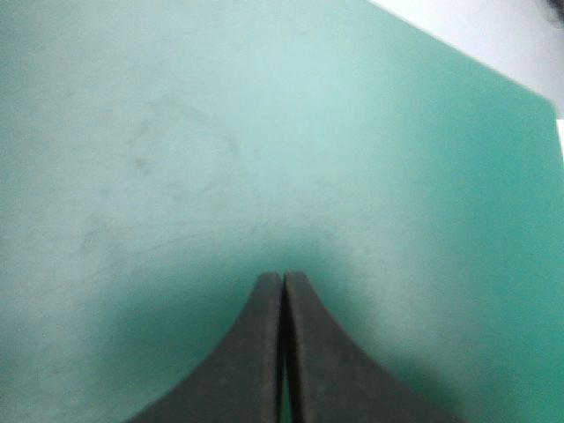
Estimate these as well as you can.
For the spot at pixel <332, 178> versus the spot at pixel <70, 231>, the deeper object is the spot at pixel <332, 178>.
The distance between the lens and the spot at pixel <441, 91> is 67.0cm.
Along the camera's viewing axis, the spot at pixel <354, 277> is 46.6cm out.
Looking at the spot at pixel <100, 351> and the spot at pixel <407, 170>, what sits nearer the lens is the spot at pixel <100, 351>.
